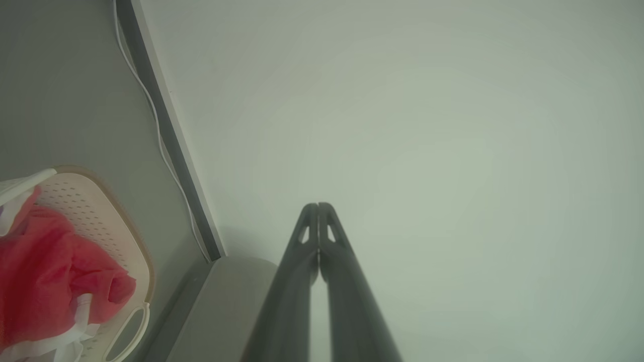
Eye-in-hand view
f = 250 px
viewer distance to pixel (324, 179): 782 millimetres
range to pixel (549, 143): 692 millimetres
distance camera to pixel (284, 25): 575 millimetres
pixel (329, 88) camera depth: 643 millimetres
